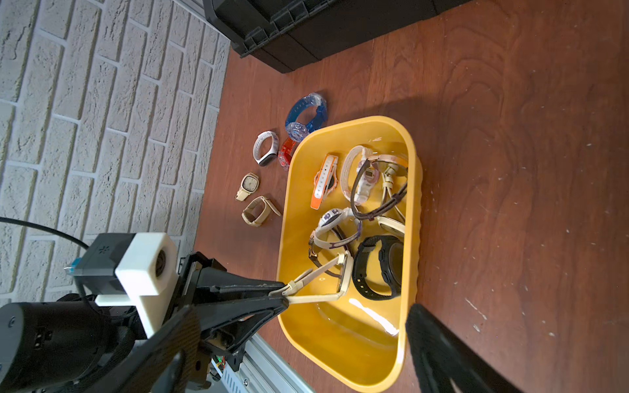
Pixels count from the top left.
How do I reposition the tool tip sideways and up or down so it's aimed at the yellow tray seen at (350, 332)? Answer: 5.4cm to the right, 17.5cm down
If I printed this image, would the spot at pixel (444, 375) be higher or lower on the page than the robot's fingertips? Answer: lower
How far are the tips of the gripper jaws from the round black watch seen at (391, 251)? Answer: 15.6cm
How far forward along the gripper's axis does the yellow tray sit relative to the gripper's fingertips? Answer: 10.9cm
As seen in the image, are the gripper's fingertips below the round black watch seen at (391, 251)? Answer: yes
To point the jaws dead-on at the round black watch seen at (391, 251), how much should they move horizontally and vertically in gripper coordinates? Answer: 8.7cm to the right, 6.2cm down
